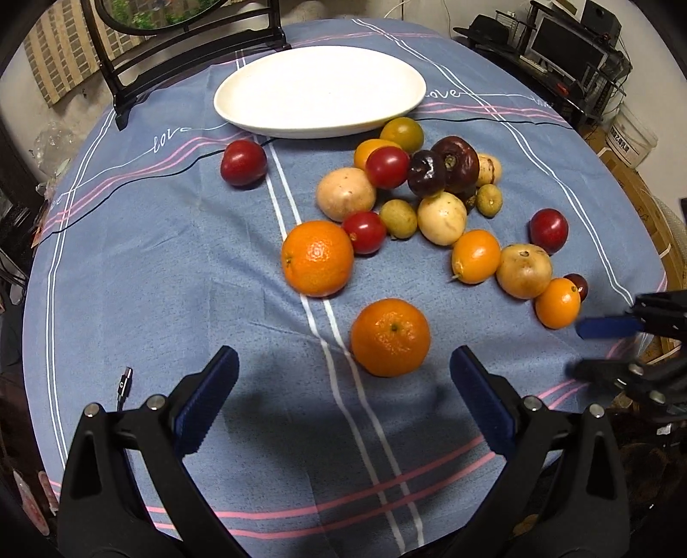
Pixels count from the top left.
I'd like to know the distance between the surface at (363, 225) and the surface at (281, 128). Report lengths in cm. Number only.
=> 11.9
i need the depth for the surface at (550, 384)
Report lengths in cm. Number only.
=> 13.5
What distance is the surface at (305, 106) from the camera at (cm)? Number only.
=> 25.9
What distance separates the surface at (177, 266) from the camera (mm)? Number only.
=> 176
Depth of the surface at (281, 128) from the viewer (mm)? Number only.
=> 199
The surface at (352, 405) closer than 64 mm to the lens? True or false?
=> False
